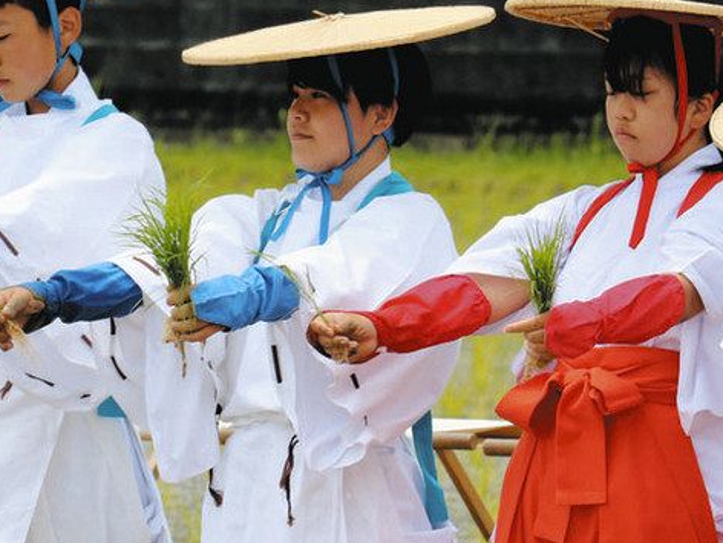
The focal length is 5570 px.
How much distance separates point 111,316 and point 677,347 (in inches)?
49.3

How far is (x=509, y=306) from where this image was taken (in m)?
12.3

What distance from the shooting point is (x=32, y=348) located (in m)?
12.6

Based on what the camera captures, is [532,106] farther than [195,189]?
Yes

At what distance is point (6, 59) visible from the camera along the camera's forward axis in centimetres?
1311

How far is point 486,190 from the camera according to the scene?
27709 millimetres

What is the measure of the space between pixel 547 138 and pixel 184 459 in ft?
57.6

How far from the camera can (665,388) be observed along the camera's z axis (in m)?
12.1

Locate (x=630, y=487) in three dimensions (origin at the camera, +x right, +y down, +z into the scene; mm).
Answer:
(577, 462, 11967)

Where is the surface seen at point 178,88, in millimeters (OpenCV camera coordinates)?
(-1030, -1030, 31364)

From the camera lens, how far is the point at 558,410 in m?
12.1

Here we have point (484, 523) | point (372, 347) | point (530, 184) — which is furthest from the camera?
point (530, 184)

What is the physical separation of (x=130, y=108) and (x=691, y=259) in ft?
65.1

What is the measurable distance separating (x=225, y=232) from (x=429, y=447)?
715mm

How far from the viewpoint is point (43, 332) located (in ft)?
41.3

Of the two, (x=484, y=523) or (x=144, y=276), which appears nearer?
(x=144, y=276)

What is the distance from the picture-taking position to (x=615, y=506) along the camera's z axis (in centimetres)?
1196

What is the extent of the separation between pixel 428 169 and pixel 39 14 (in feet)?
52.2

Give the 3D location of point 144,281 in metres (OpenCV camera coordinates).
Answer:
(-0.48, 0.02, 12.21)

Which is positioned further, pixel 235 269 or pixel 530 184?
pixel 530 184

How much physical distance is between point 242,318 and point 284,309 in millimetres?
238

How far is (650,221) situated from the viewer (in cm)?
1225

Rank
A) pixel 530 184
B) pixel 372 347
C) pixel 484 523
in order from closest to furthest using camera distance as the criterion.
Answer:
pixel 372 347
pixel 484 523
pixel 530 184
